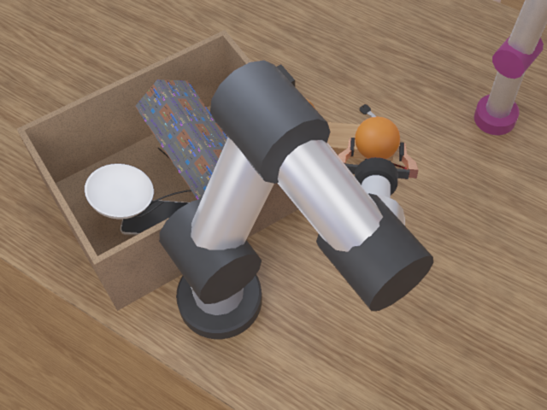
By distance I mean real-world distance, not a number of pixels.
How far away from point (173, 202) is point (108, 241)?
0.432 ft

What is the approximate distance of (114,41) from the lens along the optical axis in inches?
63.24

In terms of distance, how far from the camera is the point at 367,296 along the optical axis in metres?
0.982

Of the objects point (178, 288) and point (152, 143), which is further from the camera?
point (152, 143)

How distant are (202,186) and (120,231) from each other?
229 mm

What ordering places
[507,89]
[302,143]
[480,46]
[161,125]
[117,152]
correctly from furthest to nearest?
1. [480,46]
2. [117,152]
3. [507,89]
4. [161,125]
5. [302,143]

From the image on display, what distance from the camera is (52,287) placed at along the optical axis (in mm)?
1315

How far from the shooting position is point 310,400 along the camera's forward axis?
120.1 centimetres

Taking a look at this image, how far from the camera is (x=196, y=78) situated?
4.665ft

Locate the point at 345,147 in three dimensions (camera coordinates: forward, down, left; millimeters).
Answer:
(1413, -105, -132)

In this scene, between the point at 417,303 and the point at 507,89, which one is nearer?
the point at 417,303

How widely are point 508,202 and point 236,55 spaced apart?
0.548 metres

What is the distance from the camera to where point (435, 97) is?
150.5cm

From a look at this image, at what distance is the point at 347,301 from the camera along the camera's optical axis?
4.219 ft

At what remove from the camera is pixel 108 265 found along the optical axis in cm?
116.6

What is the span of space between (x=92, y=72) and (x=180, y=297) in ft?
1.841

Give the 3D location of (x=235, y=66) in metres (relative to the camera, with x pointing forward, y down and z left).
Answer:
(1.398, -0.251, 0.069)

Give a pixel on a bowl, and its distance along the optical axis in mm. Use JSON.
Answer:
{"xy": [119, 190], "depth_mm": 1330}
